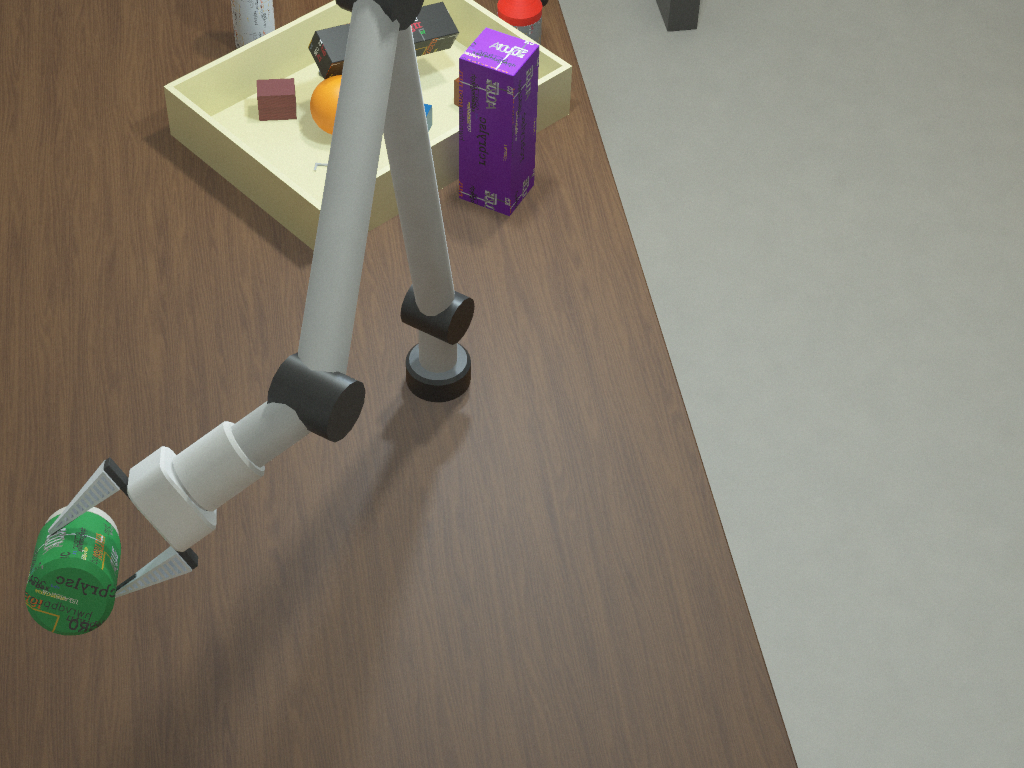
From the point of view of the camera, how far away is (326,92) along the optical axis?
223.8 centimetres

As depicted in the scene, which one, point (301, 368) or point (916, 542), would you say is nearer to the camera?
point (301, 368)

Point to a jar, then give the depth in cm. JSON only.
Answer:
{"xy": [74, 574], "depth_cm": 144.5}

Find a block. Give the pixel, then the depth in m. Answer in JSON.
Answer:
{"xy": [276, 99], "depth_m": 2.282}

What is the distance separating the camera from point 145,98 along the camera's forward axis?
91.92 inches

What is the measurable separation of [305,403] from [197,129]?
0.861 m

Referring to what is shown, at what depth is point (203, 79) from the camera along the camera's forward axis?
2.262 meters

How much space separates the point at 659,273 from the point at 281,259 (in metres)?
1.295

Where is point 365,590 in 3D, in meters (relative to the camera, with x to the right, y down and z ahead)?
(-0.145, 0.204, 1.820)

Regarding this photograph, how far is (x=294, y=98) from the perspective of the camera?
7.494 feet

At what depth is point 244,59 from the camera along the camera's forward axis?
2.293 metres

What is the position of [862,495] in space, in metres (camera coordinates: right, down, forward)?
(0.567, 0.180, 2.976)

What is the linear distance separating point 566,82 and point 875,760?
1.081 metres

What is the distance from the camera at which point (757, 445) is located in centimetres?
304.4

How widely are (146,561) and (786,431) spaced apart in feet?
4.858

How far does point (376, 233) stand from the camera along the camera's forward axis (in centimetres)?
217.3

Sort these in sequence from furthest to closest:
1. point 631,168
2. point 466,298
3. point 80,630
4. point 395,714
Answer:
point 631,168, point 466,298, point 395,714, point 80,630

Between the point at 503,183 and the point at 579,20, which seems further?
the point at 579,20

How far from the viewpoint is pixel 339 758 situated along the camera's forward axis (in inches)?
66.57
